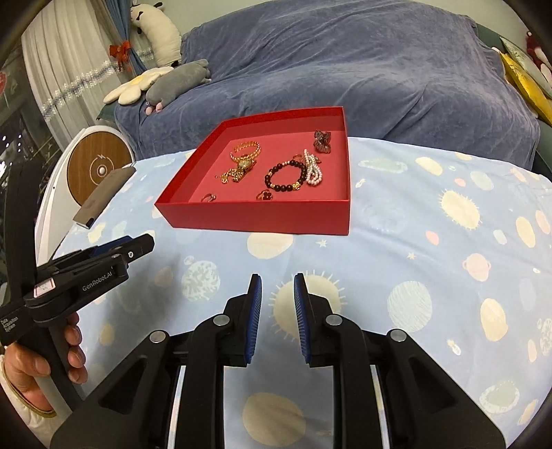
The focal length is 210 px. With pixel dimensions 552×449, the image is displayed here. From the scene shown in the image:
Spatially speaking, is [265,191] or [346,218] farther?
[265,191]

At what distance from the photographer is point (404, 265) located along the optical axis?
6.89 inches

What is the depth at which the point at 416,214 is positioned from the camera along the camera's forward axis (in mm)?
207

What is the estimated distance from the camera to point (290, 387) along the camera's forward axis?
0.434 ft

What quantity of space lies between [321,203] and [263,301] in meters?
0.104

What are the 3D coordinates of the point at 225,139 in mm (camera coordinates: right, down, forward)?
(-103, -175, 403)

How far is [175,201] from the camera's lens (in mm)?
286

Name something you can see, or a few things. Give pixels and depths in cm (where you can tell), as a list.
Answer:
- red-stone ring [265, 196]
- brown flat case [104, 193]: 41.7 cm
- gold watch [242, 170]: 31.7 cm
- dark bead bracelet [266, 180]
- silver ring [209, 198]
- red tray [258, 217]: 22.0 cm

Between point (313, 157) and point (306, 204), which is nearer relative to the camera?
point (306, 204)

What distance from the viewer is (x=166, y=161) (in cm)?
43.3

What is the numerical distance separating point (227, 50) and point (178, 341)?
5.010ft

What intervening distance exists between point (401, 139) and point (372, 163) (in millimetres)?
506

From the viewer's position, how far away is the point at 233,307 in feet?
0.293

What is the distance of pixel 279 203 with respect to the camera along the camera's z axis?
19.6 centimetres

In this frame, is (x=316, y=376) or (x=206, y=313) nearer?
(x=316, y=376)

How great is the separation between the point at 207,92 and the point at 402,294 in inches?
42.27

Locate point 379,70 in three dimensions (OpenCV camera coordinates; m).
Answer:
(0.415, -0.617, 0.610)

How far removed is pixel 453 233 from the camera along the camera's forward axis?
178mm
